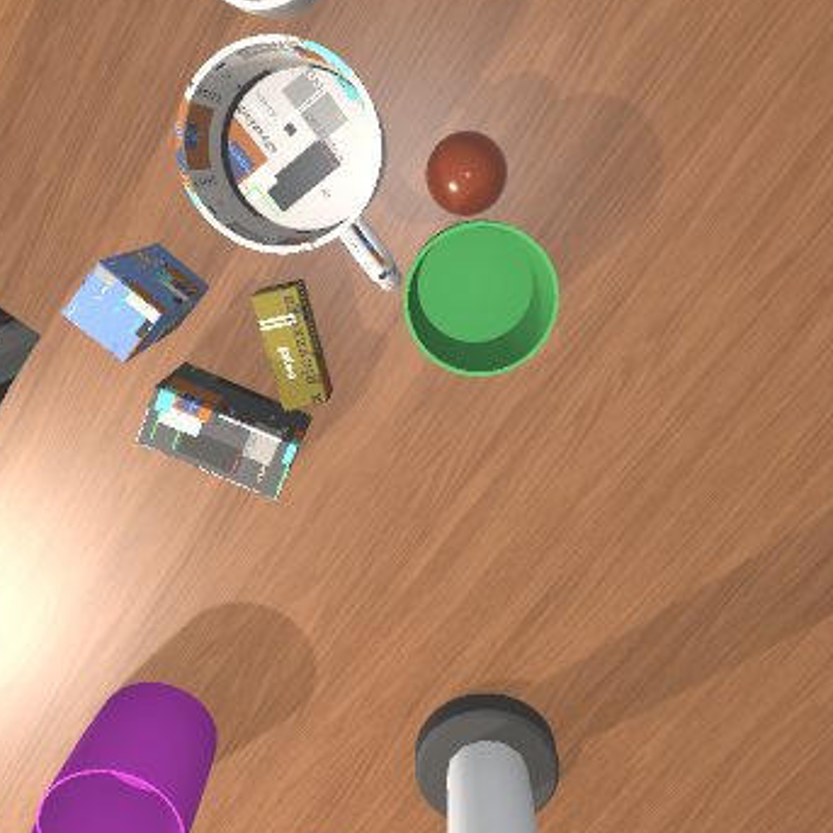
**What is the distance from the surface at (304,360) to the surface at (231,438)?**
5.5 cm

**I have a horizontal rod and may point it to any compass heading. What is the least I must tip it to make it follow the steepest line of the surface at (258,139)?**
0°

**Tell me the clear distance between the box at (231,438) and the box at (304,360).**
0.4 cm

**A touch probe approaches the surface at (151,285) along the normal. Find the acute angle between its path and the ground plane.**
0°

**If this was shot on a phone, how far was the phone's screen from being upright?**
73°

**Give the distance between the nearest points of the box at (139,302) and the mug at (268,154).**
4.4 cm

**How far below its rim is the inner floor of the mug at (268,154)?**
7.7 cm

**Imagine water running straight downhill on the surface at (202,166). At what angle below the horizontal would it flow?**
89°

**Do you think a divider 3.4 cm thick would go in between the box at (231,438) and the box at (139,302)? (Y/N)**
N

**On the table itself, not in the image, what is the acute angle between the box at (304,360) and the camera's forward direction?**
16°

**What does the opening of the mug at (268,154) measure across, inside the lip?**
8.1 cm

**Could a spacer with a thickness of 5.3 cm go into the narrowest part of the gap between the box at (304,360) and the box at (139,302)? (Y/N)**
N

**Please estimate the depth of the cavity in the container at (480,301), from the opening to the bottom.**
5.0 cm

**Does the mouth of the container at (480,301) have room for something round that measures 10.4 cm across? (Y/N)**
N

